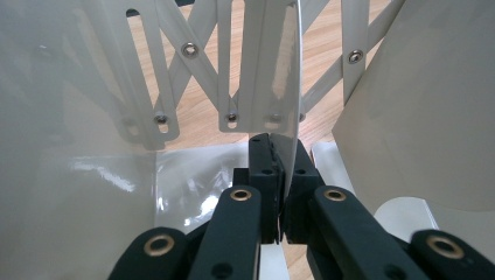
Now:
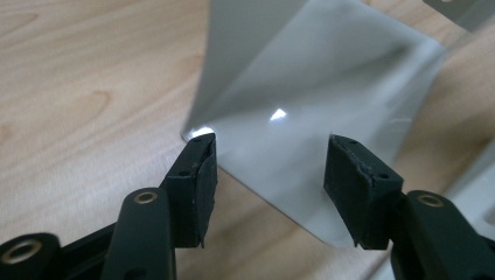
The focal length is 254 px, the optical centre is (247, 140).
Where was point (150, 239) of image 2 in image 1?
on the gripper
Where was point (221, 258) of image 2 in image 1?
out of view
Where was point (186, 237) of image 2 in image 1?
on the gripper
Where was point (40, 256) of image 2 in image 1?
on the gripper
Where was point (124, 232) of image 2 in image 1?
on the gripper
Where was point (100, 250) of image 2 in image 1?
on the gripper
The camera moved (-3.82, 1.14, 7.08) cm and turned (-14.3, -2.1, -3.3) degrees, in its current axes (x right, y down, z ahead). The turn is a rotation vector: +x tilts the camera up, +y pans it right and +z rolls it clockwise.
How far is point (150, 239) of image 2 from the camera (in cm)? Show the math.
In image 1: it moves with the camera, so can't triangulate
Depth by eye ≈ 5.2 cm
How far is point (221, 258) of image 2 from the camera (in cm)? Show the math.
In image 1: out of view, so can't triangulate
Depth by eye ≈ 9.7 cm
